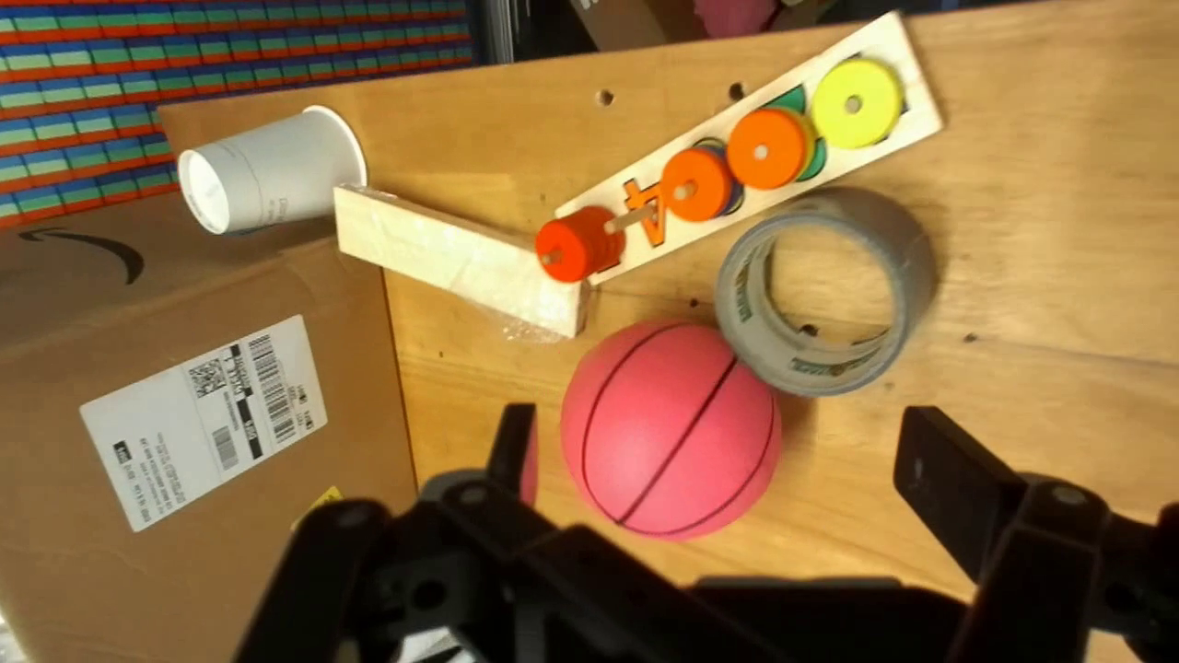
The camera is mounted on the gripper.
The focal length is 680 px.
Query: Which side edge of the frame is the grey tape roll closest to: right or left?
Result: right
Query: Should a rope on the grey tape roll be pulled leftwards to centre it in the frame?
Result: yes
